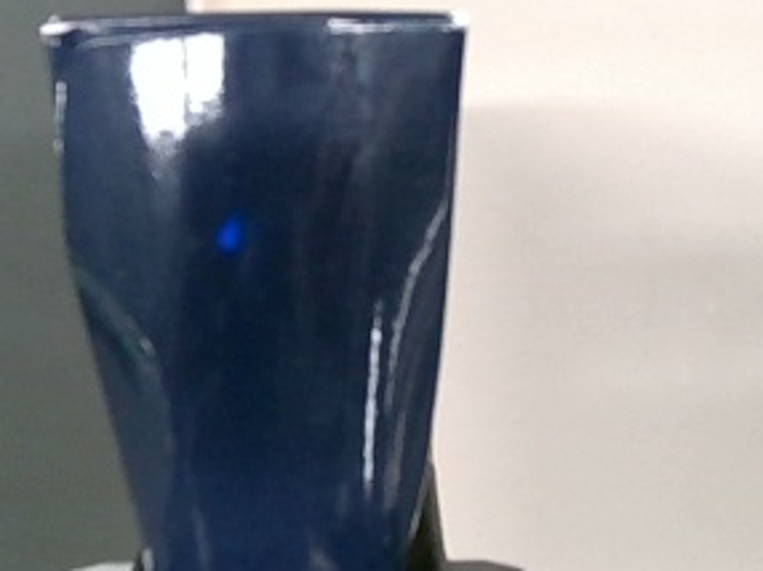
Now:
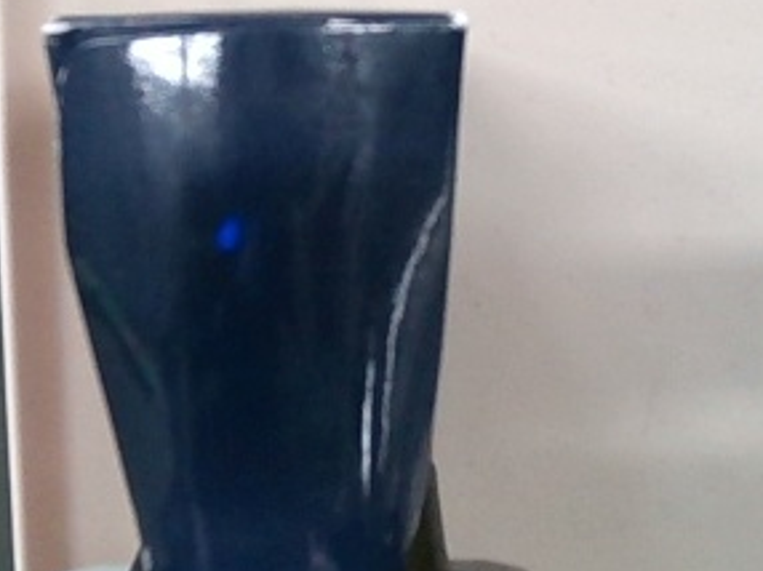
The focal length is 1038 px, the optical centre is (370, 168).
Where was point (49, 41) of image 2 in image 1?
on the gripper
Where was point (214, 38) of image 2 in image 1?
moved
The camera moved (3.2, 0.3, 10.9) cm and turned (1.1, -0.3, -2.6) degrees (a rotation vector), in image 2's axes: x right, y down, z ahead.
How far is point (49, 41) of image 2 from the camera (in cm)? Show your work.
Same point in image 1: it moves with the camera, so can't triangulate
Estimated depth ~ 10.7 cm
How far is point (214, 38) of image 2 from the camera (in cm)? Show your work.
Same point in image 1: it moved, so can't triangulate
Estimated depth ~ 9.6 cm
